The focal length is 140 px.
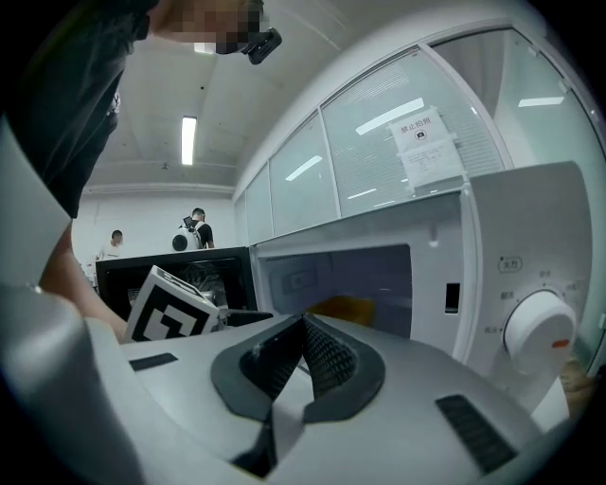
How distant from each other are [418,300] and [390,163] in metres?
0.93

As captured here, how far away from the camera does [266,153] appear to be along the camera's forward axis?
193.3 centimetres

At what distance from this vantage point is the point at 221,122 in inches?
81.24

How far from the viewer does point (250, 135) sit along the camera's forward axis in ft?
8.23

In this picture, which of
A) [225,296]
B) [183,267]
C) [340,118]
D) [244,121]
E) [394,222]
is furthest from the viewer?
[244,121]

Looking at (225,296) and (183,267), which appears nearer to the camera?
(183,267)

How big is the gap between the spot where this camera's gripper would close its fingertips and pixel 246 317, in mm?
133

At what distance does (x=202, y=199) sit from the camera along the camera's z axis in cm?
306.8

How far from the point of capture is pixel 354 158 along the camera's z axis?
90.9 cm

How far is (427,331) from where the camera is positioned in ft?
0.27

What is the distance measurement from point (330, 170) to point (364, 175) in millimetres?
309

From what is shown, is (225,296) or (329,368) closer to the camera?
(329,368)

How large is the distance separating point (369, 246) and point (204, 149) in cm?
410.7

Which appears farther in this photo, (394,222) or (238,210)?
(238,210)

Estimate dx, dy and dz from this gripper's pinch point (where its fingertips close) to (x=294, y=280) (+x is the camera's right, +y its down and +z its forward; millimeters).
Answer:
(-19, 53, 286)

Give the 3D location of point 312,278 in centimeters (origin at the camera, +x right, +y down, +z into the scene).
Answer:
(2.7, 11.1, 43.4)

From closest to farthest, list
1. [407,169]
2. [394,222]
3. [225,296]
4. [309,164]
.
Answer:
[394,222] → [225,296] → [407,169] → [309,164]

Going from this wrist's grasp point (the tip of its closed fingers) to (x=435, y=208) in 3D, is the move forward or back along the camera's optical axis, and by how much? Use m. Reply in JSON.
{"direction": "back", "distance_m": 0.031}

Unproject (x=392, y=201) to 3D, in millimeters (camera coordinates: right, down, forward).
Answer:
(520, -247, 752)

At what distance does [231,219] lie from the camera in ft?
11.34

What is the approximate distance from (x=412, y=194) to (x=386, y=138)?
0.40m

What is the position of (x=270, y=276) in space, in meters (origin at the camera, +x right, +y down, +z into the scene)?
(-0.077, 0.076, 0.318)

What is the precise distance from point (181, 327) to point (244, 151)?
11.850 ft

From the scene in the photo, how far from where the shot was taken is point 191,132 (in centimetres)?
141.2

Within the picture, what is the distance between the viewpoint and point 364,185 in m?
0.88

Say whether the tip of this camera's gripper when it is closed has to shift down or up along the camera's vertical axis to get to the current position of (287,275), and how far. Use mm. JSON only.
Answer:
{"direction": "down", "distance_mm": 32}

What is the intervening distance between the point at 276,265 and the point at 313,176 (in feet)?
3.67
